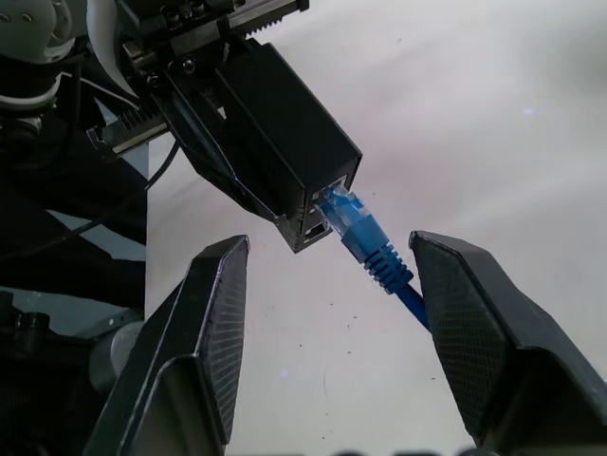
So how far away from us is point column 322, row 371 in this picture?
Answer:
7.7 in
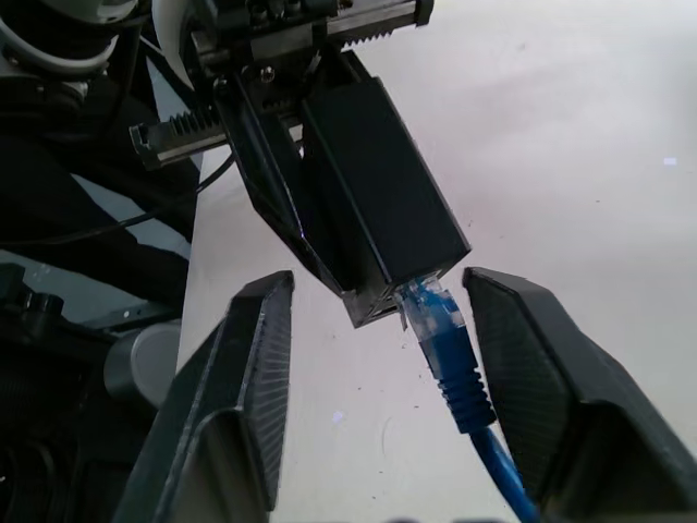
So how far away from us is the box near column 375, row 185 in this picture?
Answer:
3.8 in
